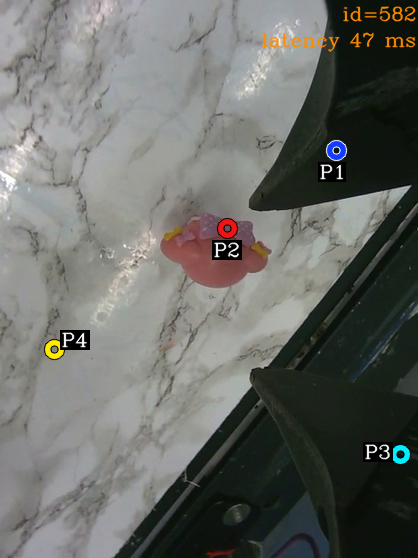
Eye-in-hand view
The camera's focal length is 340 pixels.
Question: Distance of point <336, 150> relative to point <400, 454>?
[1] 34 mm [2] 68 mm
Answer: [2] 68 mm

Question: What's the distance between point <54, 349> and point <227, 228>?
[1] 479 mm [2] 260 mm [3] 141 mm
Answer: [3] 141 mm

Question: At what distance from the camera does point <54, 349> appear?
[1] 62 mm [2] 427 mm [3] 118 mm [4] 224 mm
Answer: [4] 224 mm

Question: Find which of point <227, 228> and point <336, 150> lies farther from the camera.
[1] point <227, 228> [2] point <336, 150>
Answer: [1] point <227, 228>

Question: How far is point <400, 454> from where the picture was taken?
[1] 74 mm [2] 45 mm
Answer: [1] 74 mm

